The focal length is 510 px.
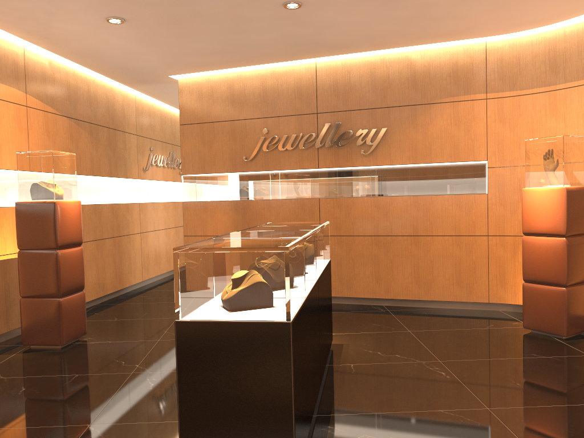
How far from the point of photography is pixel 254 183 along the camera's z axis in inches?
284

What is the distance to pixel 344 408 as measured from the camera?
138 inches

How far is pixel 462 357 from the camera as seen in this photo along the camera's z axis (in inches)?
178

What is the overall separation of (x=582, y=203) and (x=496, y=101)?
1.72 meters

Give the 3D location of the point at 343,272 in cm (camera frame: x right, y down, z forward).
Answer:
(69, 72, 684)

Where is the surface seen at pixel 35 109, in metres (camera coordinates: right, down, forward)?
(-3.04, -1.30, 5.99)

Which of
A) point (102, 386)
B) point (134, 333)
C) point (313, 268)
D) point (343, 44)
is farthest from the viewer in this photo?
point (343, 44)

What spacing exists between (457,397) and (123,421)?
7.64 feet

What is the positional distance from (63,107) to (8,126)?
1.08m

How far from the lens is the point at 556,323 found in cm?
498

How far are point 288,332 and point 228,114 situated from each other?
208 inches

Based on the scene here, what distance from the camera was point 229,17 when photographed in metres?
5.13

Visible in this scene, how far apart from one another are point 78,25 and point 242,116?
2541mm

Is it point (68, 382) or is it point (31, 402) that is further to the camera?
point (68, 382)

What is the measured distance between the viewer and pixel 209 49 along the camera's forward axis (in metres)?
6.22

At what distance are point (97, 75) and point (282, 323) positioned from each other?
20.3 ft

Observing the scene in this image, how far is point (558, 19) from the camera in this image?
5450 mm

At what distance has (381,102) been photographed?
6558 millimetres

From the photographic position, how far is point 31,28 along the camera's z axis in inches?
208

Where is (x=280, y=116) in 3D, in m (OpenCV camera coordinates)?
(-0.16, -1.43, 7.03)

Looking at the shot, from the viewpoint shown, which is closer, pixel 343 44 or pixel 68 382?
pixel 68 382

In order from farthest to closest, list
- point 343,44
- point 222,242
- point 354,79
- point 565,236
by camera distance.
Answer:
point 354,79 → point 343,44 → point 565,236 → point 222,242

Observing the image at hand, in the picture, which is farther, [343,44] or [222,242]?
[343,44]
